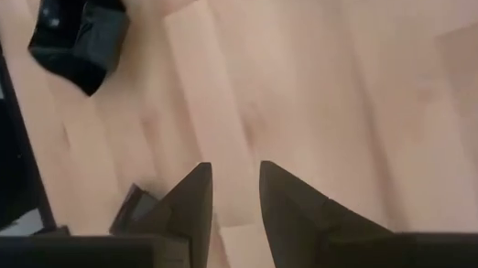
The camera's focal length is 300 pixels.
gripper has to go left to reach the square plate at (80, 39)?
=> Yes
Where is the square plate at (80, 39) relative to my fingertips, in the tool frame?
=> Left by 4.8 in, then up by 1.4 in, then forward by 6.4 in
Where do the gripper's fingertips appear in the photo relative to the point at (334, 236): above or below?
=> Above
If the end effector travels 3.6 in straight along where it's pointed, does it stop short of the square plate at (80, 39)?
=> Yes
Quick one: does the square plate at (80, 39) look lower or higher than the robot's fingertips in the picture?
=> Higher
